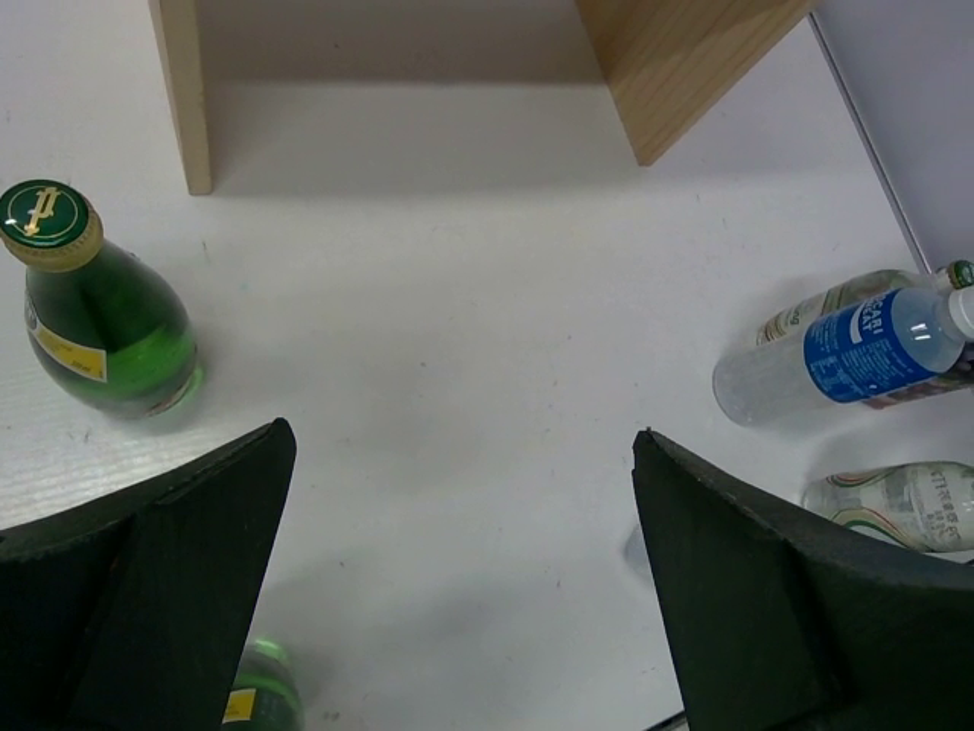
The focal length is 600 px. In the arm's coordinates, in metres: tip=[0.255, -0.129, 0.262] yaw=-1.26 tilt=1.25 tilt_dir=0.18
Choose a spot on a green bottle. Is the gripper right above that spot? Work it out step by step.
Green bottle: pixel (110, 331)
Where the gripper would land: (328, 525)
Error right in the picture ≈ -0.111 m
Error up in the picture ≈ 0.062 m
Picture right, in the arm's axes = (cos(yaw), sin(yaw)) = (cos(-1.26), sin(-1.26)) = (0.306, -0.952)
Picture up, in the arm's axes = (-sin(yaw), cos(yaw)) = (0.952, 0.306)
Move = error right · picture right + error up · picture up = -0.111 · (0.306, -0.952) + 0.062 · (0.952, 0.306) = (0.025, 0.125) m
New position = tip + move = (0.255, -0.129) + (0.025, 0.125) = (0.280, -0.004) m
Distance to move = √(0.025² + 0.125²) = 0.127 m
Lined up (within 0.02 m)? 0.127 ≥ 0.02, so no
